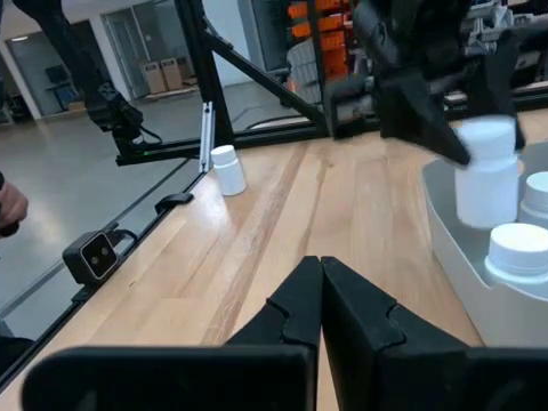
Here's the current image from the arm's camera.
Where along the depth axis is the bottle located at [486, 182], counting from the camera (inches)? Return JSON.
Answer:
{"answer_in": 9.8}
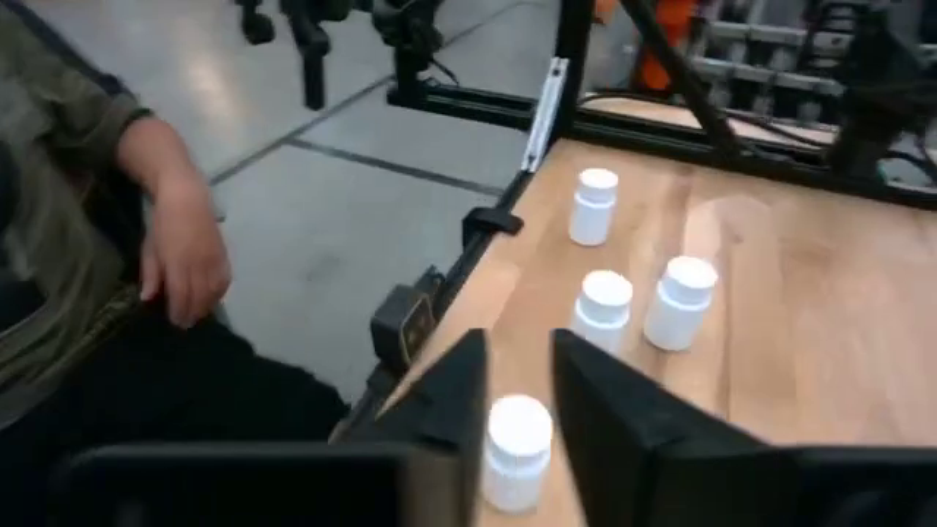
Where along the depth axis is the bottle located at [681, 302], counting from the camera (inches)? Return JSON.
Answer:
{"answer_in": 13.7}
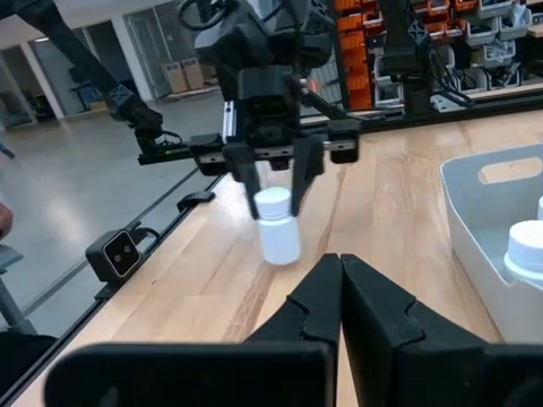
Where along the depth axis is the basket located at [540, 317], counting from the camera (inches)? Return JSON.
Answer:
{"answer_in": 7.9}
